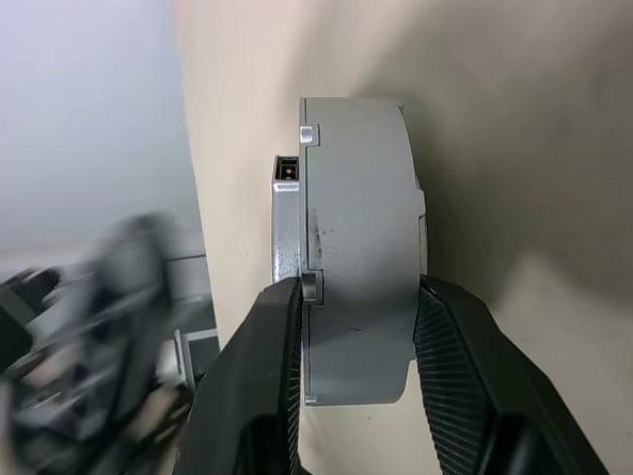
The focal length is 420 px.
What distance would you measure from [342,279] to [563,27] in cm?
6.6

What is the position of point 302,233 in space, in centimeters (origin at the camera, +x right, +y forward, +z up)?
(-0.3, 8.8, 0.1)

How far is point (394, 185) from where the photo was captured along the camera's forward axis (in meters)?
0.090

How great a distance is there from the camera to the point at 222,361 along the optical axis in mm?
67

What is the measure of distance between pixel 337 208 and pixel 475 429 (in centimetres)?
4.8

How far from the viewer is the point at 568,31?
0.083 m

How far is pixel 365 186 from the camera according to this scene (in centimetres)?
9.1

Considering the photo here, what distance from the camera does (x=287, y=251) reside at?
0.330ft

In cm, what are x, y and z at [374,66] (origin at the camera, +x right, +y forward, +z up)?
(2.0, 14.9, 6.0)

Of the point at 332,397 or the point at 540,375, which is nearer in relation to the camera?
the point at 540,375

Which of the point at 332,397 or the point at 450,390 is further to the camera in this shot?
the point at 332,397

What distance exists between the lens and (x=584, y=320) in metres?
0.088

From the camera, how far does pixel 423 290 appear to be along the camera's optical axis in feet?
0.276

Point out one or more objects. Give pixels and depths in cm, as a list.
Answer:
- grey motor housing (354, 253): 8.8 cm

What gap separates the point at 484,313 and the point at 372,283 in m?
0.023

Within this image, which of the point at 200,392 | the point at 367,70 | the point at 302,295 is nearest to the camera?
the point at 200,392

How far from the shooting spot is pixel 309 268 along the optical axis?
0.288ft
